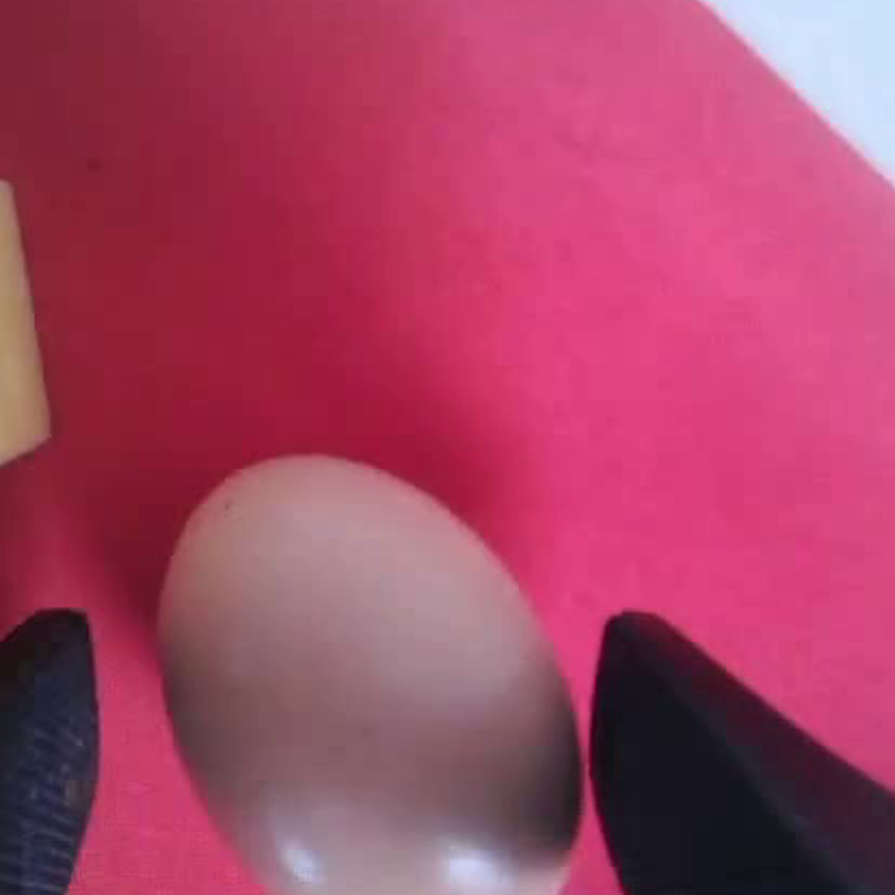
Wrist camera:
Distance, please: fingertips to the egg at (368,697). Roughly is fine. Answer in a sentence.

The distance from the fingertips to the egg at (368,697) is 2 centimetres.

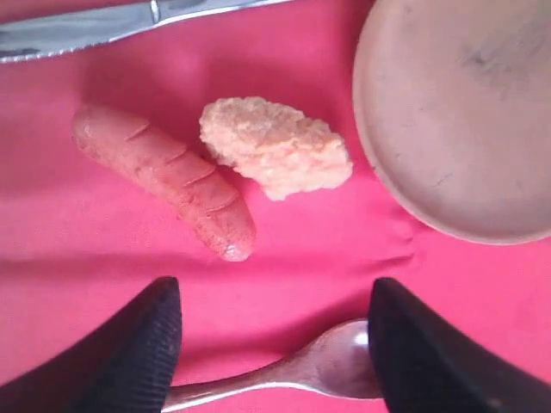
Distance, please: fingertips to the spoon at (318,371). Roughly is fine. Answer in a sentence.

The distance from the fingertips to the spoon at (318,371) is 11 centimetres.

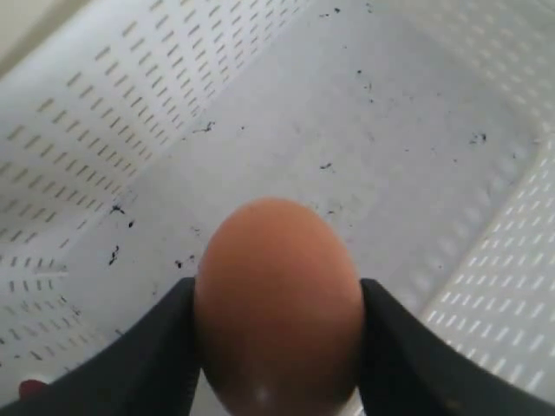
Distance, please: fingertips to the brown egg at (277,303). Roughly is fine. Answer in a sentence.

The distance from the fingertips to the brown egg at (277,303) is 3 centimetres.

